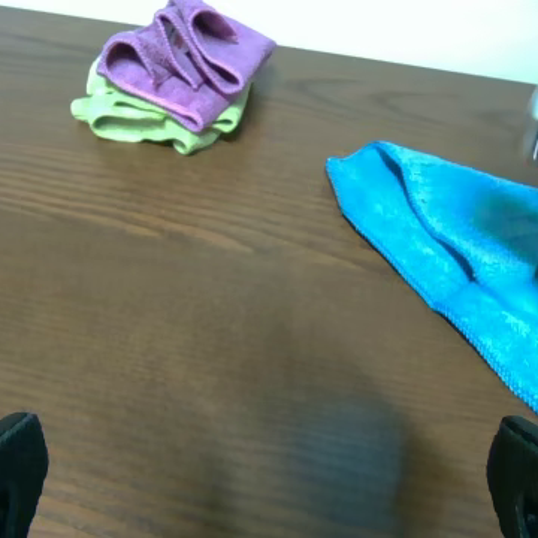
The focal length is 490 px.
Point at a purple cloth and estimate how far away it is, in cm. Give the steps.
Pixel: (186, 62)
Edge pixels: (137, 30), (239, 90)
Span in the image = sqrt((239 - 137)^2 + (90 - 30)^2) = 118 px
Real span ≈ 8.5 cm
Depth = focal length * real span / span in the image = 490 * 8.5 / 118 = 35.3 cm
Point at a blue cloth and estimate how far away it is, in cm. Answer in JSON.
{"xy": [464, 229], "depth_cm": 34.0}
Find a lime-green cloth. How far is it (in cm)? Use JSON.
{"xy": [126, 120], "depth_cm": 37.7}
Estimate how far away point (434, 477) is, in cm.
22.7
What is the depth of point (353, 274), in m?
0.32
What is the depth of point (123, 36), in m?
0.34
